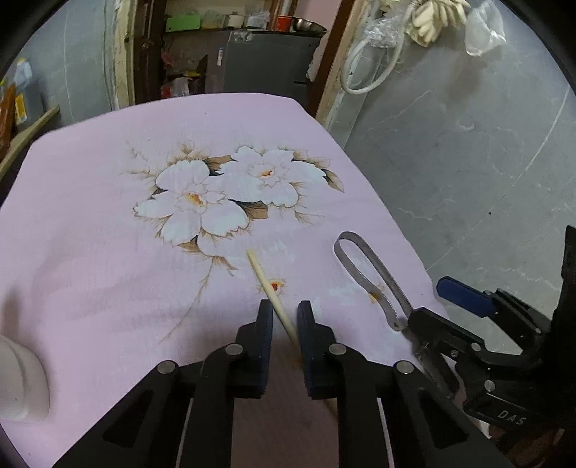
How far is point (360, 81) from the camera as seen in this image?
1.923 feet

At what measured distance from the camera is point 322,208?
0.597 ft

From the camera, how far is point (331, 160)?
0.756ft

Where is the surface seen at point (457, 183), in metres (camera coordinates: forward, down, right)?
(0.438, -0.180, 0.460)

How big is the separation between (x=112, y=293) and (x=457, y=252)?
2.278 ft

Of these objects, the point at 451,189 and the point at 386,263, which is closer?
the point at 386,263

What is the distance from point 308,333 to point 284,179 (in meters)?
0.144

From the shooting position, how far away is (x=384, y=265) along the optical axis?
0.522ft

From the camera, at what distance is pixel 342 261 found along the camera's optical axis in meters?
0.153

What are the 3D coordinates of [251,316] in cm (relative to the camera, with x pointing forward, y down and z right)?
(12.0, 3.7, -1.9)

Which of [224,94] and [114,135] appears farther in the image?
[224,94]

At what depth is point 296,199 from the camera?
181mm

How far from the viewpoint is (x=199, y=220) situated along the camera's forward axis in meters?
0.151

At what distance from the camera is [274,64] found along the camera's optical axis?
75.4 centimetres

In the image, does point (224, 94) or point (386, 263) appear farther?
point (224, 94)

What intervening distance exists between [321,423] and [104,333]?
134 millimetres

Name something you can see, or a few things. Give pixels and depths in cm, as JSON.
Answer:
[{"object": "pale wooden chopstick", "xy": [265, 284], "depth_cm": 13.1}]
